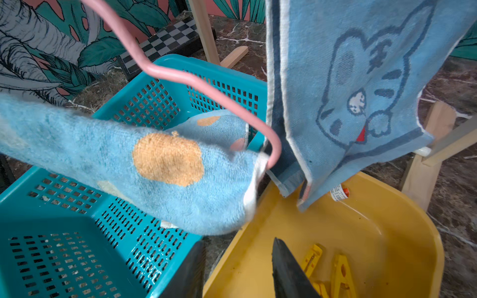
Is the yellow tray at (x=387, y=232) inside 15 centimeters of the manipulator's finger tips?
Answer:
No.
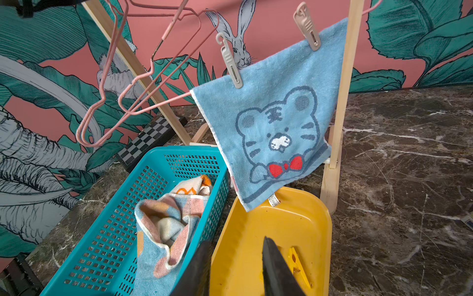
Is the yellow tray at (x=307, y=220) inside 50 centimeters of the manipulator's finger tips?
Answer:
Yes.
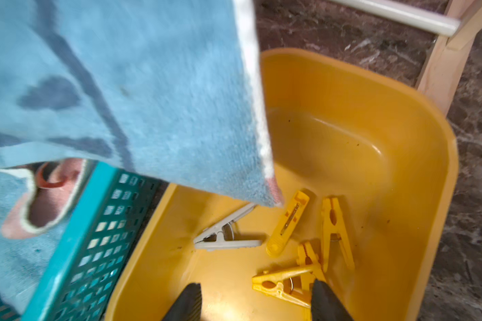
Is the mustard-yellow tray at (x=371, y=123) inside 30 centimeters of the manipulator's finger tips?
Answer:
Yes.
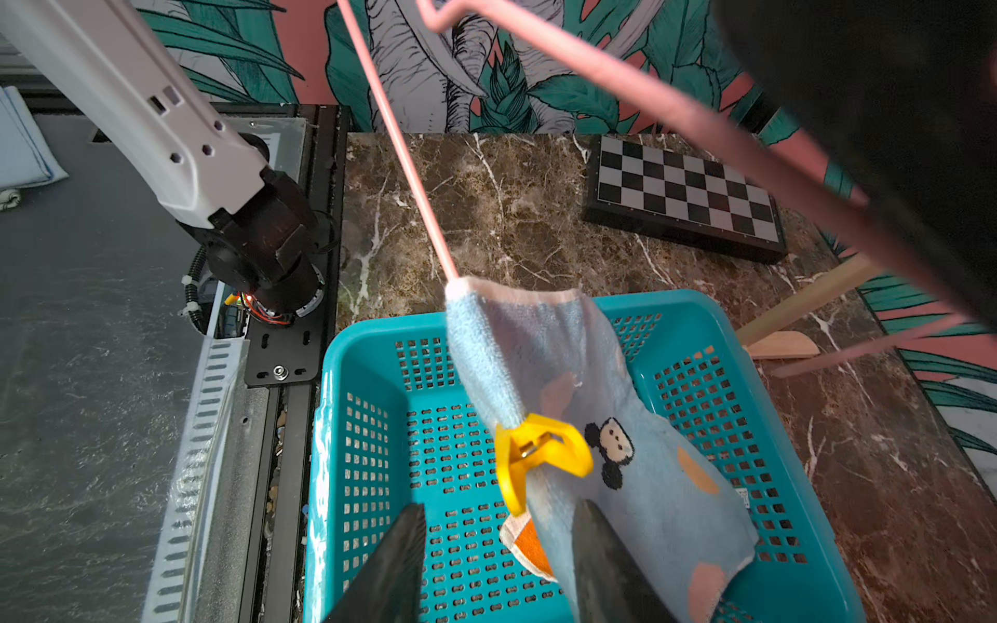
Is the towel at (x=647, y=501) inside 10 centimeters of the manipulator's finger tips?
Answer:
No.
